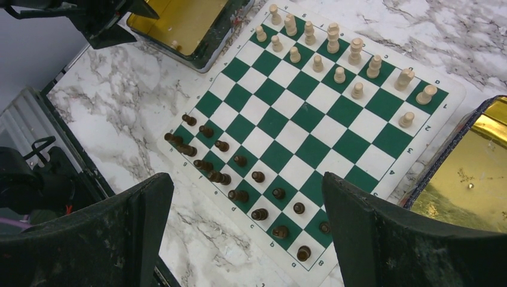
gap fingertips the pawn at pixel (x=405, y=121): 26.7 cm
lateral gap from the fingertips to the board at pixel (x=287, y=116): Right 5.5 cm
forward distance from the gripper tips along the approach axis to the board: 20.2 cm
